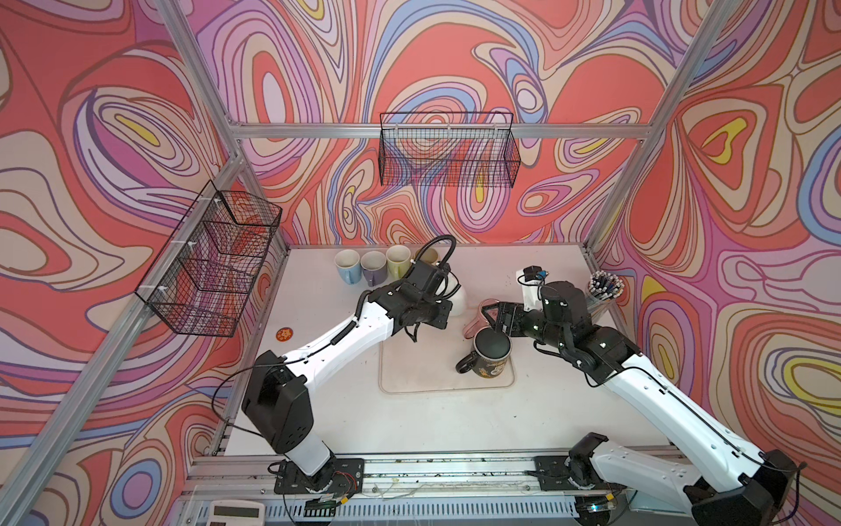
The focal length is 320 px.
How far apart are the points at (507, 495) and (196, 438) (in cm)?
75.6
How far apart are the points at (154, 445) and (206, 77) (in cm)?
85.3
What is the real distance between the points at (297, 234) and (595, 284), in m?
1.032
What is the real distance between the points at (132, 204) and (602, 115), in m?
1.151
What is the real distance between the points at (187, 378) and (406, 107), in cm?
88.9
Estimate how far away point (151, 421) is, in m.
0.660
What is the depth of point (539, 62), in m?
0.813
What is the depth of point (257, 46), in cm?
76.8
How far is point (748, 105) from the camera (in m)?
0.657
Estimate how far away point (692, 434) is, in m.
0.422
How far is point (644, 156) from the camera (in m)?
0.957
